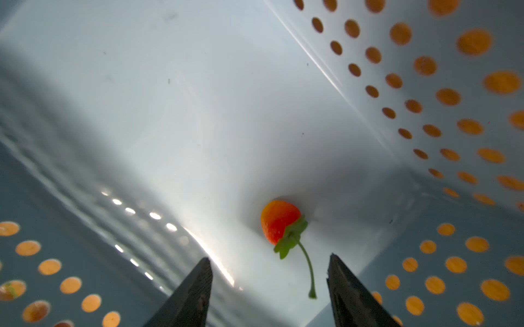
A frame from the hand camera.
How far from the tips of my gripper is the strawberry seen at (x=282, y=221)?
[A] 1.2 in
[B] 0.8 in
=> A
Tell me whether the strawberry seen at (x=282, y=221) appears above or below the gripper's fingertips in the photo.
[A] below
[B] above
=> B
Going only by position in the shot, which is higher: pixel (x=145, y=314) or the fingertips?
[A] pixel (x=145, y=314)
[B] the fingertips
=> B
